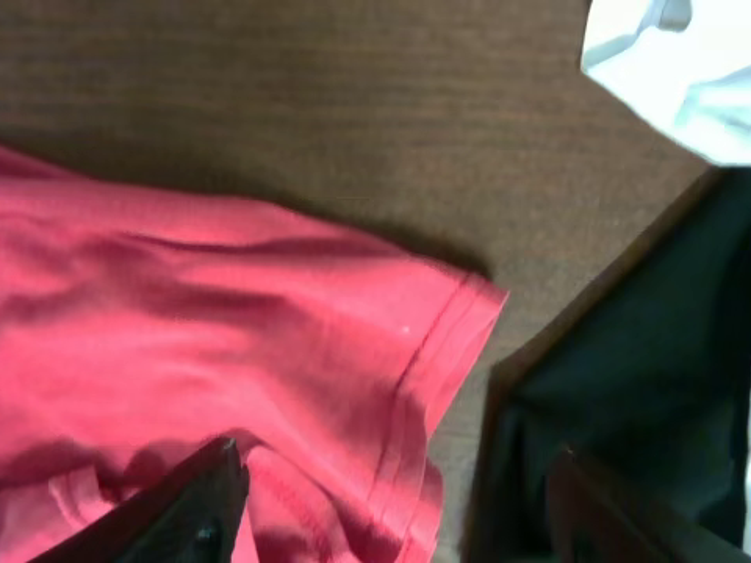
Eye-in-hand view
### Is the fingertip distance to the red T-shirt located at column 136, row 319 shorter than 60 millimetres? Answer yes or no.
No

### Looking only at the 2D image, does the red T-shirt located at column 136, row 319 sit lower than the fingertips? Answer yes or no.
No

